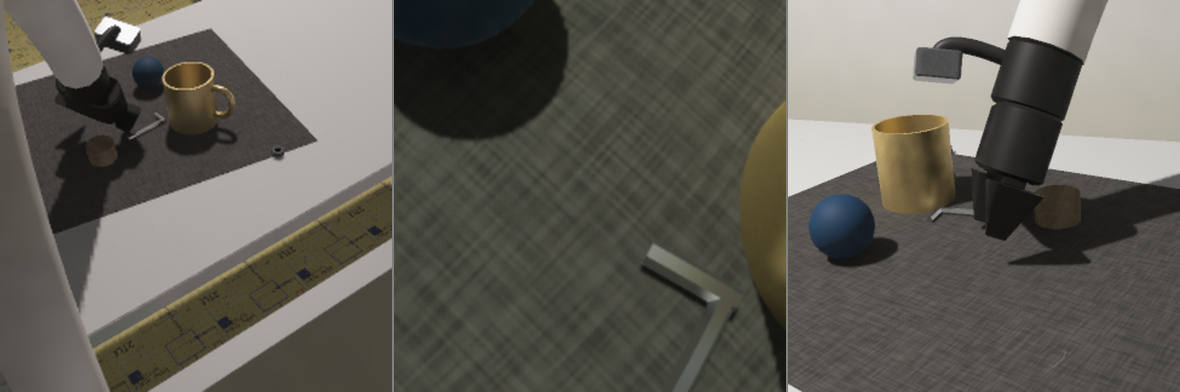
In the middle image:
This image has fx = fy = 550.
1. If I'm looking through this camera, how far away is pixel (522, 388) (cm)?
13.2 cm
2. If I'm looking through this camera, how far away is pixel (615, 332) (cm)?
13.8 cm
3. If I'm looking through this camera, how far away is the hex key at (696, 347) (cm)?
13.3 cm
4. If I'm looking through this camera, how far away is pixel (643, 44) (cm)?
15.8 cm
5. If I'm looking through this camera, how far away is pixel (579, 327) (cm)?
13.7 cm
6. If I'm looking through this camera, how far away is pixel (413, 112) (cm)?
14.6 cm
